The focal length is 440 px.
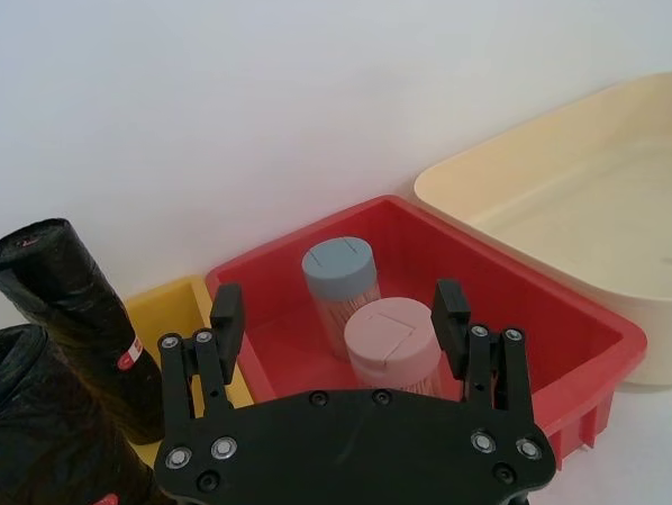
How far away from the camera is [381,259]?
0.401m

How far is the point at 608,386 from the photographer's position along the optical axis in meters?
0.194

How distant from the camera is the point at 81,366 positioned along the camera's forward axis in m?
0.245

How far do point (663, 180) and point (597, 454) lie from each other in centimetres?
34.9

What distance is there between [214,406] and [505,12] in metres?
0.448

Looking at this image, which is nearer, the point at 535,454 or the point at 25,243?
the point at 535,454

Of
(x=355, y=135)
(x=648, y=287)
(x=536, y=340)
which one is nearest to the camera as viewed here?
(x=536, y=340)

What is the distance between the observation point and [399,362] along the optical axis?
0.692 ft

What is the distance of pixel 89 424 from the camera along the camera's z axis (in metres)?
0.166

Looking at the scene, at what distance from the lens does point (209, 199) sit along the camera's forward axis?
0.356 meters

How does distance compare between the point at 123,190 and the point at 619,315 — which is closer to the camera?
the point at 619,315

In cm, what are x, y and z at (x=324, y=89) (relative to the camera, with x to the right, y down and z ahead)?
(-1.0, -13.8, 37.5)

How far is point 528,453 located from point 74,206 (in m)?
0.325

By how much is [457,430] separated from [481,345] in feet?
0.148

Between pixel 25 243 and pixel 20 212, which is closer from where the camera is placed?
pixel 25 243

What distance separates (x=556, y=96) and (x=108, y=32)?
449 mm

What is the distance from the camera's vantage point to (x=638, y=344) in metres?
0.206

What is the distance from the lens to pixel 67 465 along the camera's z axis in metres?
0.159

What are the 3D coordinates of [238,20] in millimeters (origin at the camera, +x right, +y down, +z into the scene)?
(-74, -175, 331)

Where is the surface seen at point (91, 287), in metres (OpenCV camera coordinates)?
(-0.136, 0.019, 0.243)

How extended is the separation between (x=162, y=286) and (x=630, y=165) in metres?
0.499

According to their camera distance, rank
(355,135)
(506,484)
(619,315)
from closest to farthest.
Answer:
(506,484) → (619,315) → (355,135)

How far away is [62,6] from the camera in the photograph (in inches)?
11.16
